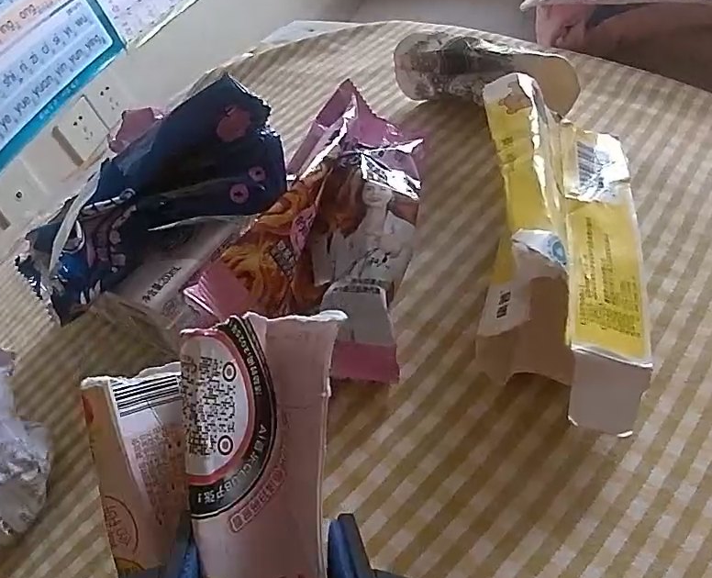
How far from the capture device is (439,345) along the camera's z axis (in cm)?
19.9

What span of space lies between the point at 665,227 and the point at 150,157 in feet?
0.68

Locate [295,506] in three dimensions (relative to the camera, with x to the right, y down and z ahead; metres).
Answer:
(-0.011, 0.040, 0.099)

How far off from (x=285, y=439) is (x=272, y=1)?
1.52 m

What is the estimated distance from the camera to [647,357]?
6.04 inches

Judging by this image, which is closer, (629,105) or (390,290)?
(390,290)

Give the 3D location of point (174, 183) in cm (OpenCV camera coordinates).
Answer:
(-6.9, -4.3, 20.9)

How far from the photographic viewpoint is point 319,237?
20.9 centimetres

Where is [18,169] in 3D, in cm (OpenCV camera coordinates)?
(-49.7, -20.4, 73.6)

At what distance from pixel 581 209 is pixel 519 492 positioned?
9.9cm

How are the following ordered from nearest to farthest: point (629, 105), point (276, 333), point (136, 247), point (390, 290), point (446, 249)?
1. point (276, 333)
2. point (390, 290)
3. point (136, 247)
4. point (446, 249)
5. point (629, 105)

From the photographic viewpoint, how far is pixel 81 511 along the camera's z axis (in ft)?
0.61

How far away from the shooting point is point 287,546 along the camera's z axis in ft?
0.32

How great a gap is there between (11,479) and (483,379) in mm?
179

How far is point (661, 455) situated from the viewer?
0.485 ft

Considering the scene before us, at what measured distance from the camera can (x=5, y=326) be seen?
296 mm

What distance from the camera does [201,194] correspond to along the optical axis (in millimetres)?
215

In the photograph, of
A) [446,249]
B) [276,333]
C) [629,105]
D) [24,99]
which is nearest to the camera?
[276,333]

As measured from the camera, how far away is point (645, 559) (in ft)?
0.42

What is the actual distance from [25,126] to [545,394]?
0.85 m

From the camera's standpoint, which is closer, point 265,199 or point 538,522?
point 538,522

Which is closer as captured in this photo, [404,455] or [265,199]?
[404,455]

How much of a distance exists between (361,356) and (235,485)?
9.4 centimetres
